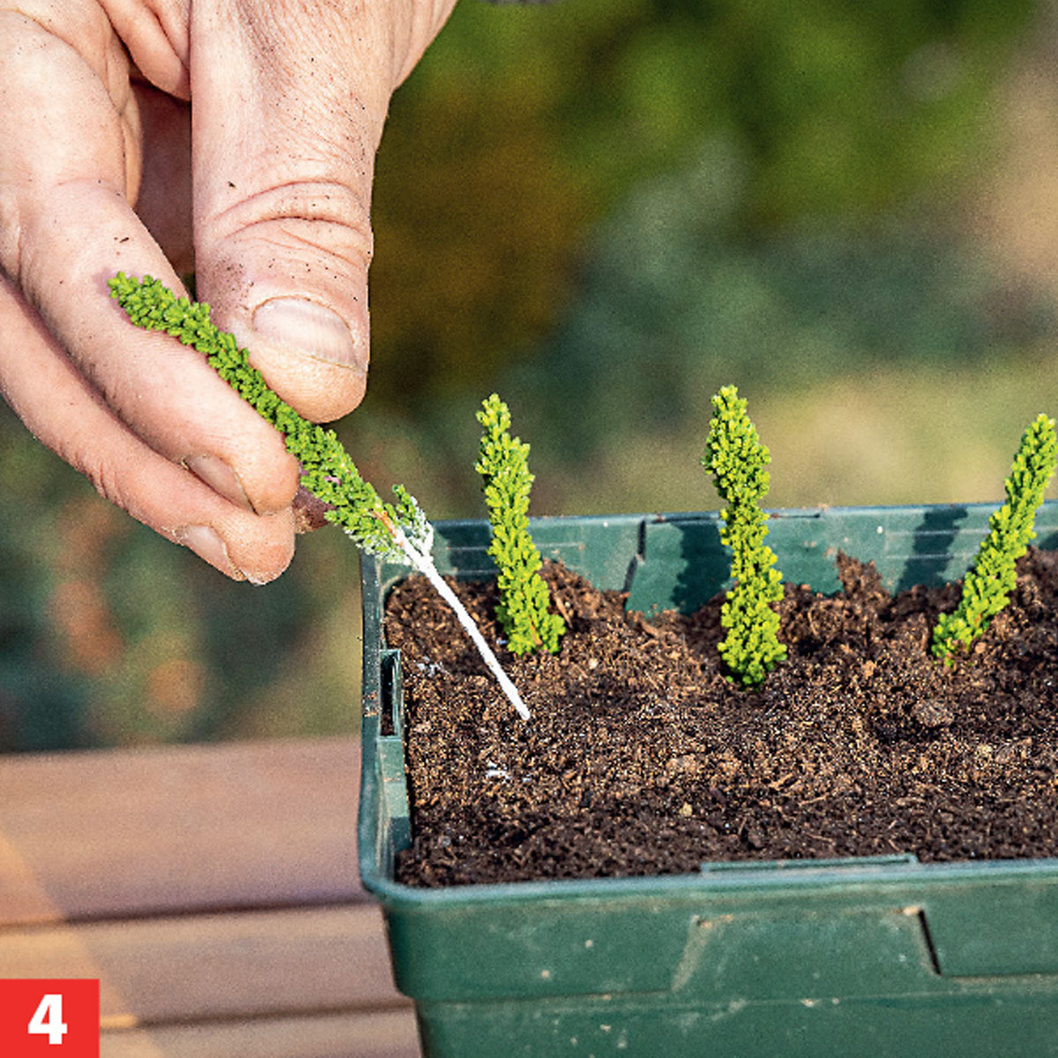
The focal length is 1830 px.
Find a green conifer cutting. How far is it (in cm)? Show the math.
Position in the image: (309, 450)
Edge pixels: (122, 271), (528, 716)
Apparent span = sqrt((528 - 122)^2 + (716 - 271)^2) = 602 px
Real span: about 7.6 cm
Depth = focal length * real span / apparent span = 1830 * 7.6 / 602 = 23.1 cm
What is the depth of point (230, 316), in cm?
22.8
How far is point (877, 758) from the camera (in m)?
0.236
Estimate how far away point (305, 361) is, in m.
0.228
